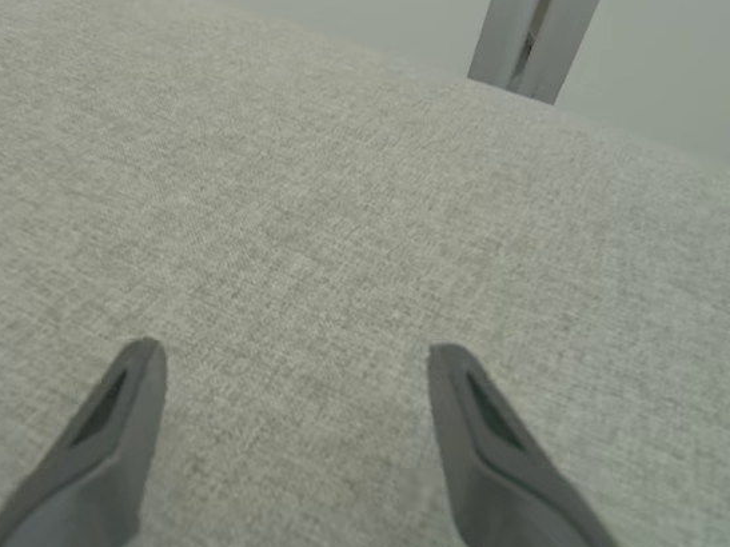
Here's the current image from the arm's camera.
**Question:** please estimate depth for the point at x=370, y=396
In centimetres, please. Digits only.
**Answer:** 11.8

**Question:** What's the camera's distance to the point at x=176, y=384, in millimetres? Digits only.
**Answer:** 110

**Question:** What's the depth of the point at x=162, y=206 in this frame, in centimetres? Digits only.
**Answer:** 15.0

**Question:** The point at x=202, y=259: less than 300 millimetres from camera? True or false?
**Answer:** true

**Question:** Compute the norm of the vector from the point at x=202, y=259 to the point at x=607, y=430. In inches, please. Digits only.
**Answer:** 3.4

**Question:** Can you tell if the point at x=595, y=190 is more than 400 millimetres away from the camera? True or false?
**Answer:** false

